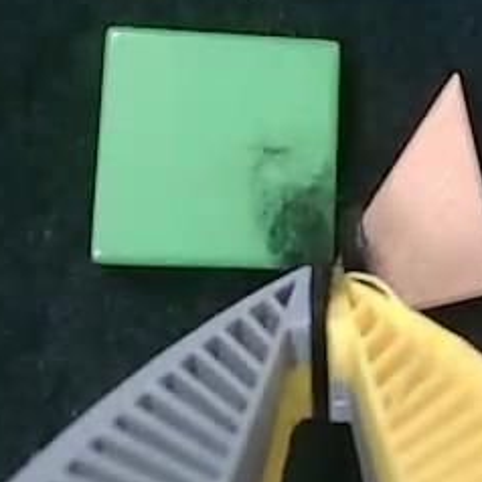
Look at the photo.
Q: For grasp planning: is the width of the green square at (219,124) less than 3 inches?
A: yes
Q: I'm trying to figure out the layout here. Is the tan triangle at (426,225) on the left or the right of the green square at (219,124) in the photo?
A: right
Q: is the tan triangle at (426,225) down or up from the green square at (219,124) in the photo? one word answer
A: down
